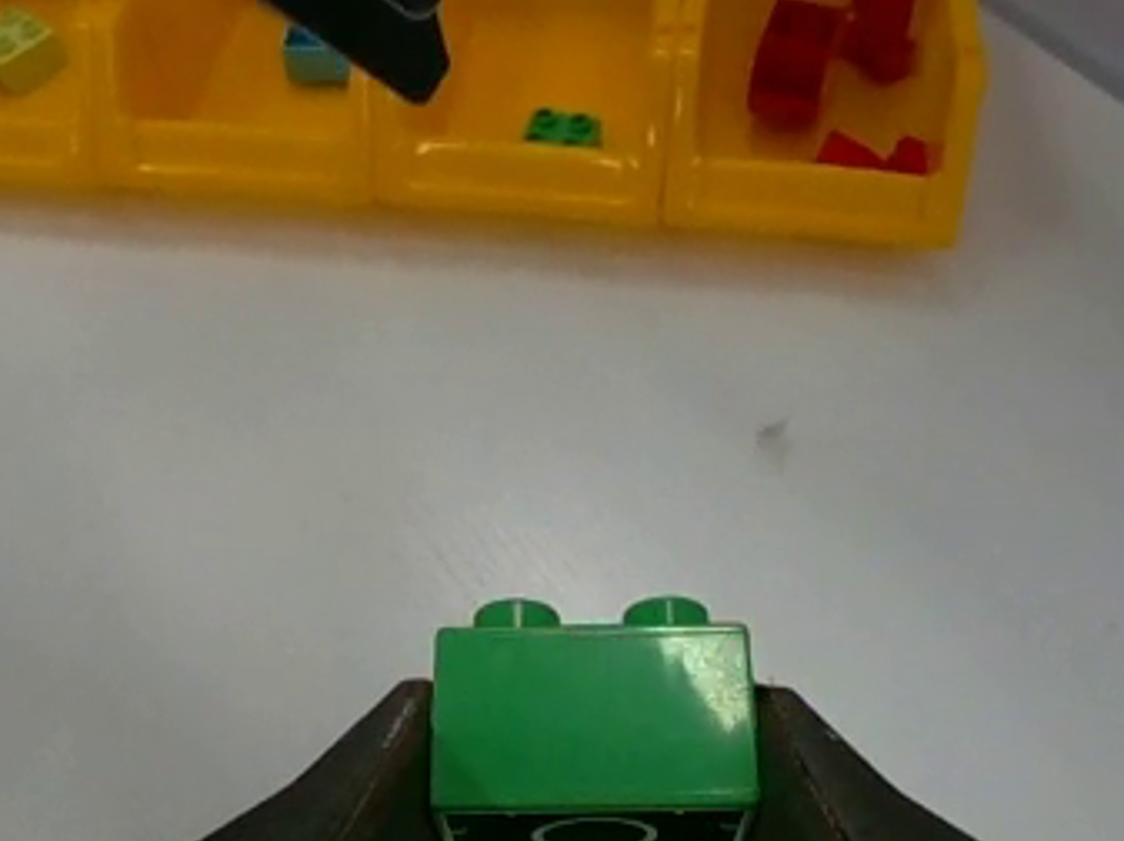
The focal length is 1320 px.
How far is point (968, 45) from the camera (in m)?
0.52
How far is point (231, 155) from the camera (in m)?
0.55
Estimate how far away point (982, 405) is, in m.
0.52
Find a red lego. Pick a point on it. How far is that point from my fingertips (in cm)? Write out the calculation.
Where the fingertips would meet: pixel (592, 712), depth ≈ 14.9 cm
Red lego: pixel (798, 35), depth ≈ 57.0 cm
Forward = object depth - fingertip depth = 57.0 - 14.9 = 42.1 cm
Right of the fingertips ≈ 9.0 cm
Down from the fingertips ≈ -23.5 cm
Straight-line distance = sqrt(forward^2 + right^2 + down^2) = sqrt(42.1^2 + 9.0^2 + (-23.5)^2) = 49.0 cm
